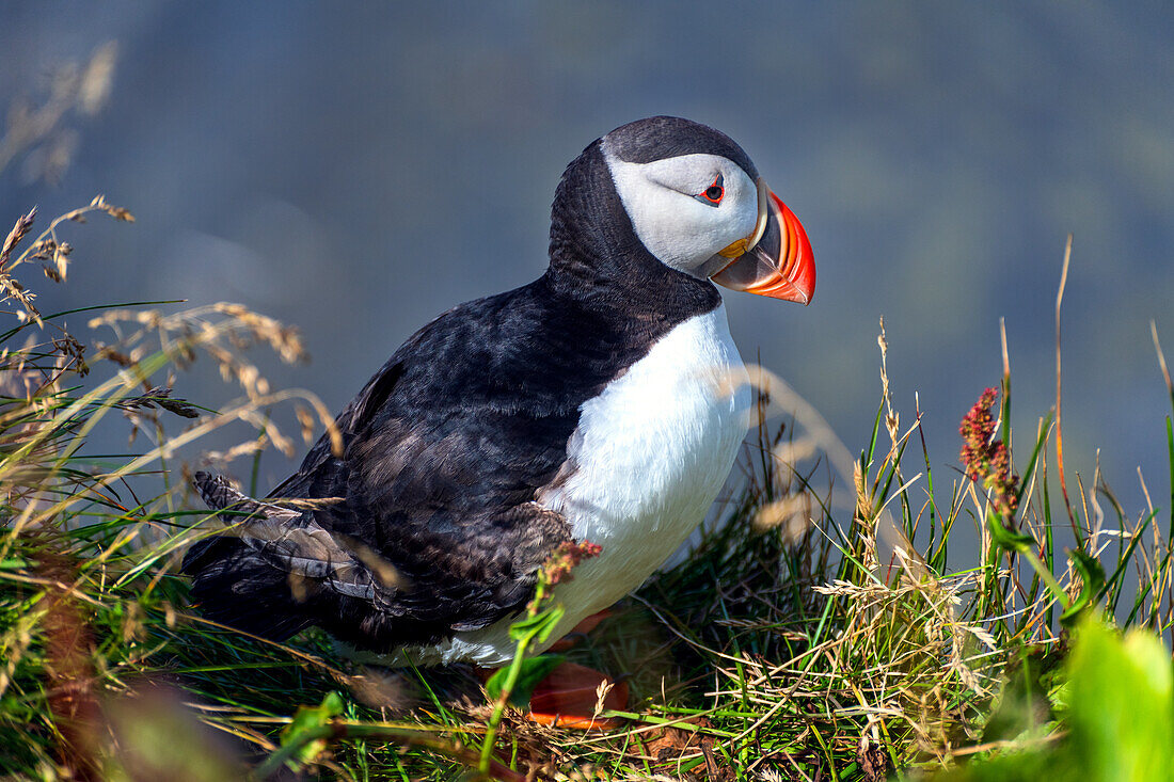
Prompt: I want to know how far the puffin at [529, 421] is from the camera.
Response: Roughly 0.512 m from the viewpoint.

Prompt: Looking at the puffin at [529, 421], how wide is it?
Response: I'd estimate 0.114 m.

